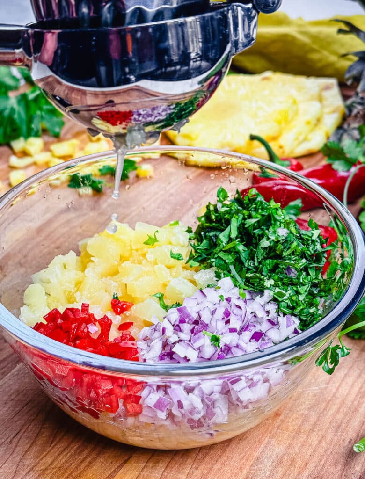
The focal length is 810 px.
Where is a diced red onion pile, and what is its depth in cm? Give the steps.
Position in the image: (199, 346)
Endpoints: (145, 421), (269, 295)
Span in the image = sqrt((269 - 145)^2 + (421 - 295)^2) = 177 px
Actual span: about 10.0 cm
Depth = focal length * actual span / span in the image = 810 * 10.0 / 177 = 45.8 cm
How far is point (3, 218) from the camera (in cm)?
53.8
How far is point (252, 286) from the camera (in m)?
0.51
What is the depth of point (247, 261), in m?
0.52
